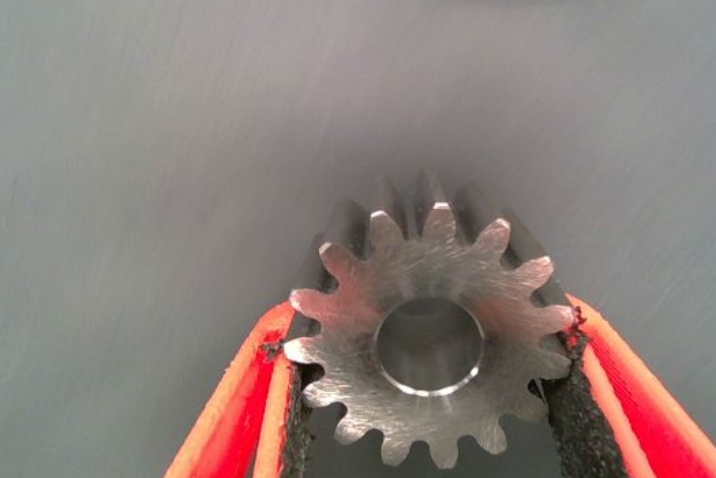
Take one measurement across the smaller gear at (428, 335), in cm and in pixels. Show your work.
True size ≈ 3.6 cm
Edge pixels: (377, 429), (496, 212)
Size in pixels = sqrt((496 - 377)^2 + (429 - 212)^2) = 247 px
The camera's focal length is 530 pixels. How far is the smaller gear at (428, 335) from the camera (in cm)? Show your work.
Distance from the camera = focal length * true size / size in pixels = 530 * 3.6 / 247 = 7.7 cm
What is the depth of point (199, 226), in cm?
12.5
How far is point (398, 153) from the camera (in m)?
0.123
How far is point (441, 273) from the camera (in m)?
0.071
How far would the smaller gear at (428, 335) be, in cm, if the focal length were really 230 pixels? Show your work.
Distance from the camera = focal length * true size / size in pixels = 230 * 3.6 / 247 = 3.4 cm
